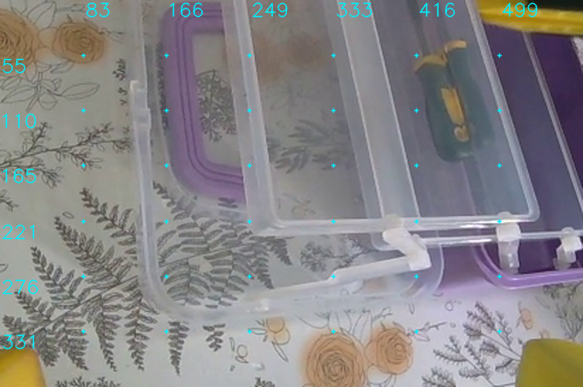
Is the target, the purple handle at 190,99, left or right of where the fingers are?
left
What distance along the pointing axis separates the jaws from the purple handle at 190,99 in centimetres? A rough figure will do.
24 cm
